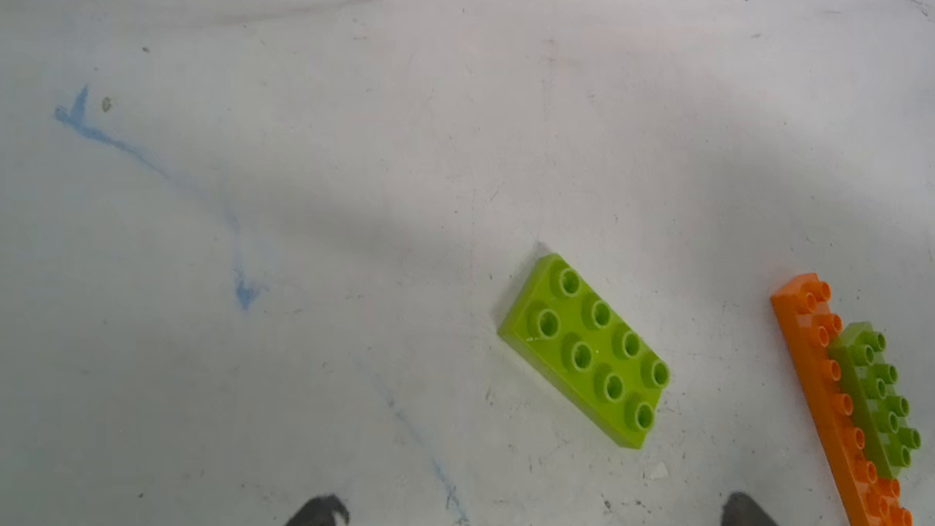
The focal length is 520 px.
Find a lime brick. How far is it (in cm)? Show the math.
Location: (878, 397)
Edges: (849, 325), (903, 471)
Size in the image = √((903 − 849)² + (471 − 325)²) = 156 px
Physical size ≈ 7.2 cm
Depth = focal length × physical size / size in the image = 520 × 7.2 / 156 = 24.0 cm
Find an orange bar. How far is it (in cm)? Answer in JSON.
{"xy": [816, 366], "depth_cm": 24.9}
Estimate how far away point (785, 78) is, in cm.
31.7
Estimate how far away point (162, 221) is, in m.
0.124
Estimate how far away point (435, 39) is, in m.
0.180
